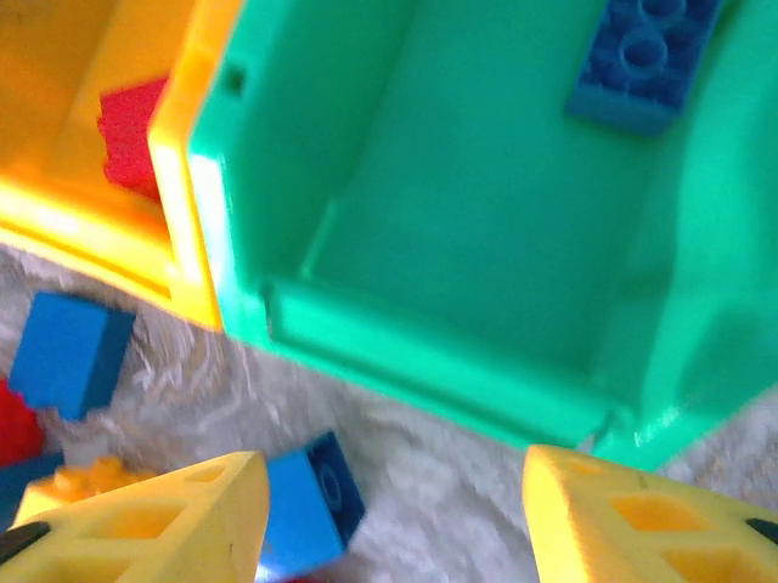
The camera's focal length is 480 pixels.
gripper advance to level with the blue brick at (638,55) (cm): 9
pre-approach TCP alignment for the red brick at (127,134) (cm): 8 left, 5 up
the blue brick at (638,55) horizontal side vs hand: right
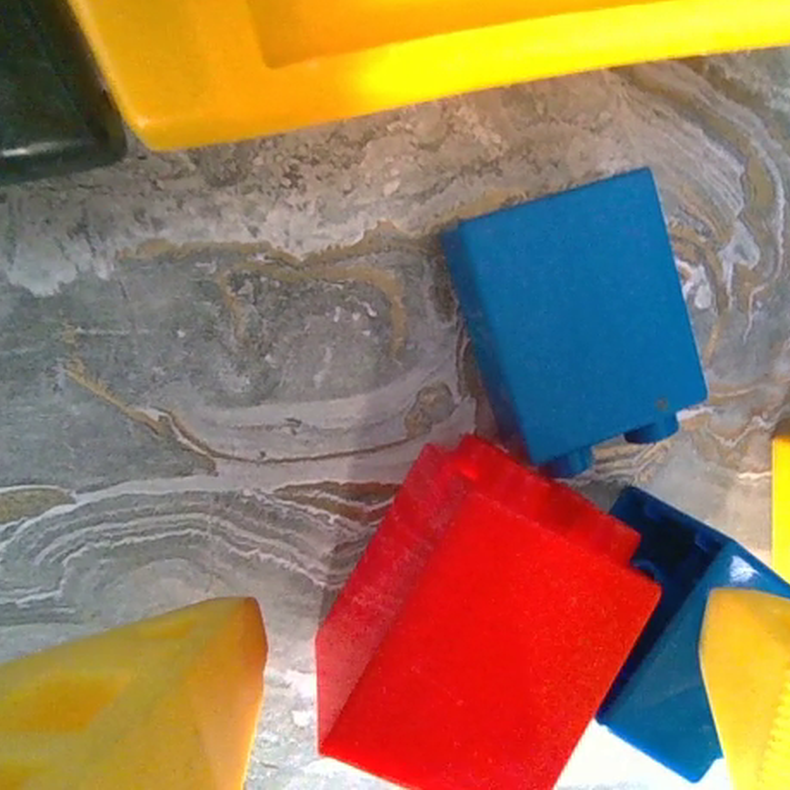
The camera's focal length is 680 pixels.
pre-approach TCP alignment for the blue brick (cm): 3 right, 1 down
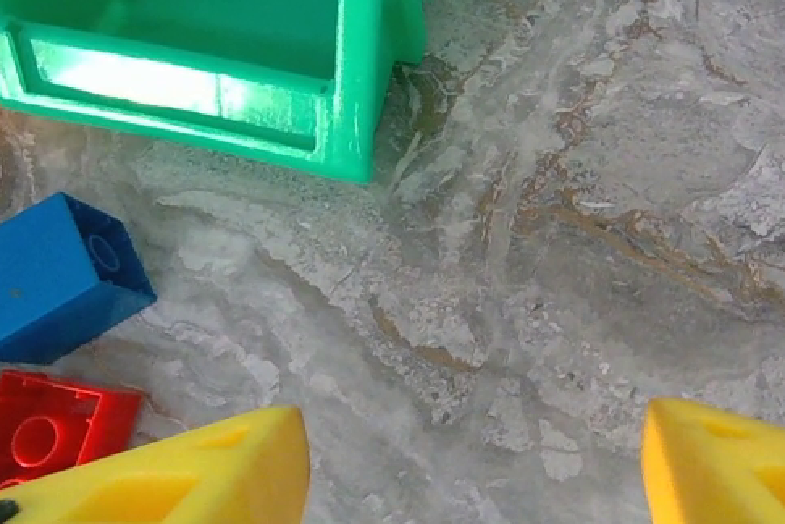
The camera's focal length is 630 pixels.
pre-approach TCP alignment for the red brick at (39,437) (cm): 12 left, 6 down
